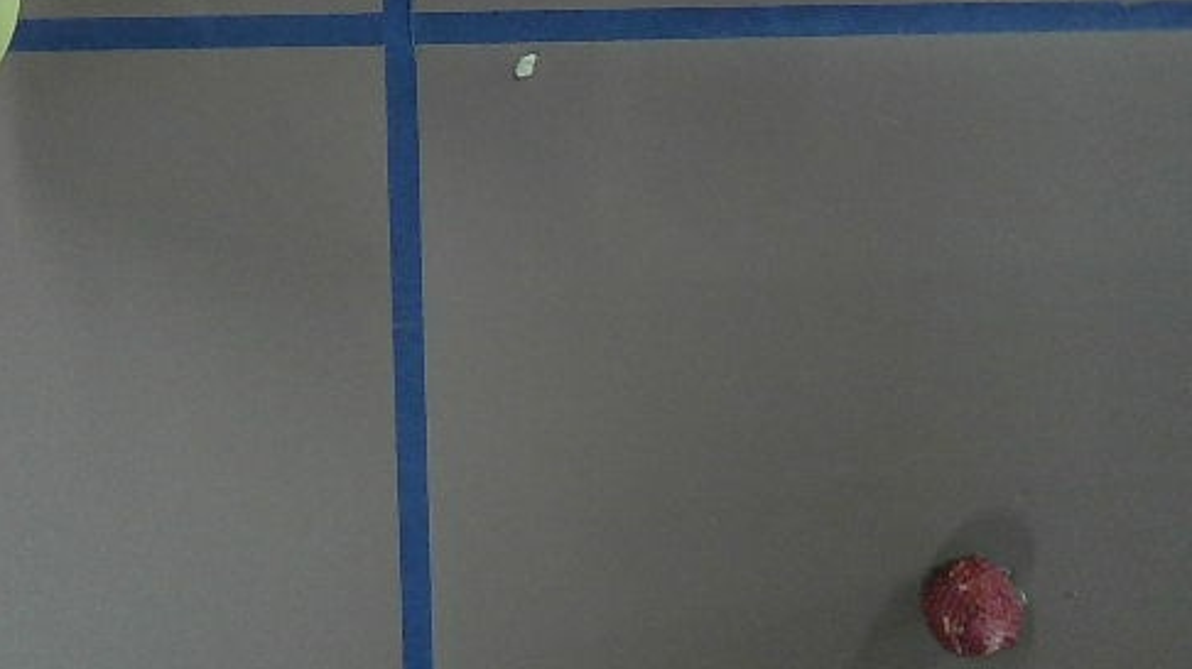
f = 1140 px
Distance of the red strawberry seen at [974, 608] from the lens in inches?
14.0

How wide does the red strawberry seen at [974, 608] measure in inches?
1.2

